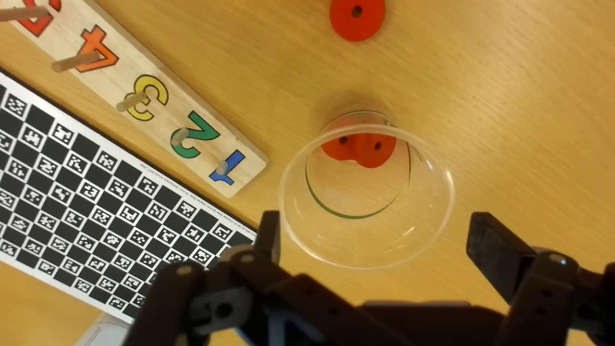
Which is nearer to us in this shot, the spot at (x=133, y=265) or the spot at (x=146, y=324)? spot at (x=146, y=324)
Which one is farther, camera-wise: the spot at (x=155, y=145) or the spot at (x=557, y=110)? spot at (x=155, y=145)
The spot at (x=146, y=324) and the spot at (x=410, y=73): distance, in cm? 23.2
